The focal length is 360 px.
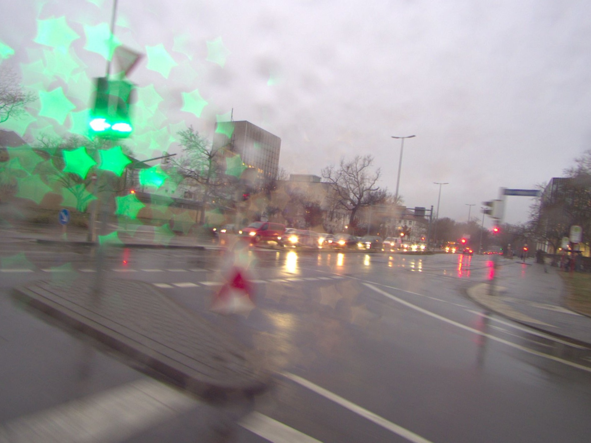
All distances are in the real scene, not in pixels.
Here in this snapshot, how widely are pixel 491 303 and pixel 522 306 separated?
2.97ft

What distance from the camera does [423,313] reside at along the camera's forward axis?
8340 millimetres

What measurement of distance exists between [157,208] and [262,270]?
5308 cm

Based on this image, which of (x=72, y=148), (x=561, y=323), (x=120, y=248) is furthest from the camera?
(x=72, y=148)

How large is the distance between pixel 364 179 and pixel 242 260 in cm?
7509

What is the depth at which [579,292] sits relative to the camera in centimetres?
1434

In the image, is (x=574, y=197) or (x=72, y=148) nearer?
(x=72, y=148)

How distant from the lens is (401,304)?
8995 mm

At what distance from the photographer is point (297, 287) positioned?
30.3 ft

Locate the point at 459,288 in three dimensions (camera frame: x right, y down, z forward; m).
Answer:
(5.86, 2.33, 13.05)

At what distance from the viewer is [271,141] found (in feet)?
12.4

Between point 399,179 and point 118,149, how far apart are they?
3692 centimetres

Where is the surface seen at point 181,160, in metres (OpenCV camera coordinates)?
(-14.10, -7.19, 45.01)

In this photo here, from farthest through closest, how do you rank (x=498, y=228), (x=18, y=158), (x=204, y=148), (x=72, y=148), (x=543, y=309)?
(x=204, y=148)
(x=18, y=158)
(x=72, y=148)
(x=498, y=228)
(x=543, y=309)

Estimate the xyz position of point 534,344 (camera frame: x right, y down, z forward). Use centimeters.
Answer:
(465, 230, 710)

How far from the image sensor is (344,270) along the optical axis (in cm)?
1459

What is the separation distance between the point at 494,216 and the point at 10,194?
46.4m

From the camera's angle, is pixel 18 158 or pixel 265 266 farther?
pixel 18 158

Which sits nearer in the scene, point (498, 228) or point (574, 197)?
point (498, 228)

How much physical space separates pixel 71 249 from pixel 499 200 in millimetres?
15195

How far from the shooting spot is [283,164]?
3.79m

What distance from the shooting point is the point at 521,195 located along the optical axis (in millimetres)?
12021

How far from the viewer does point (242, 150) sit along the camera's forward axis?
48.9 m
